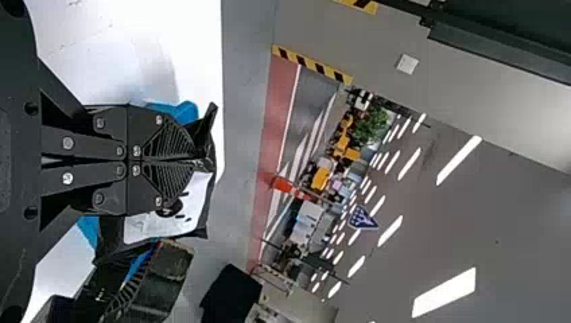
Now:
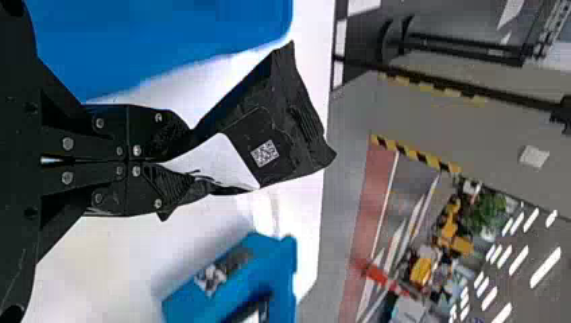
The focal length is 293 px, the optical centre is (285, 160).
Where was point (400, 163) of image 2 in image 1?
[301, 78]
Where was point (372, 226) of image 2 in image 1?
[276, 143]
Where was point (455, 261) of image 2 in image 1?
[347, 170]
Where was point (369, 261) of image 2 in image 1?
[276, 174]
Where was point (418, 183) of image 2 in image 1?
[318, 101]
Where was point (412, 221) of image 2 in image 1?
[313, 137]
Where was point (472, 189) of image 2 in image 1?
[362, 105]
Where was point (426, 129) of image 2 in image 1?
[323, 40]
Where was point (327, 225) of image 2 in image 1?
[234, 141]
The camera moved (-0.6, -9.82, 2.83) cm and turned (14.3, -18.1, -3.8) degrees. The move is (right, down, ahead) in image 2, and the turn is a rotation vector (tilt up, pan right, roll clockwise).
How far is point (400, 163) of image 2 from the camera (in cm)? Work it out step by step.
Match in image 1: (301, 78)
Lens distortion: small
Without the rotation = (301, 78) rotated by (-14.3, 18.1, 3.8) degrees = (400, 155)
Parallax in y = 155 − 163 = -8 px, too small to triangulate
Depth by eye ≈ 387.5 cm
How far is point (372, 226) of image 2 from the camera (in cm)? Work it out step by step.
Match in image 1: (276, 143)
Lens distortion: small
Without the rotation = (276, 143) rotated by (-14.3, 18.1, 3.8) degrees = (371, 221)
Parallax in y = 221 − 226 = -5 px, too small to triangulate
Depth by eye ≈ 412.5 cm
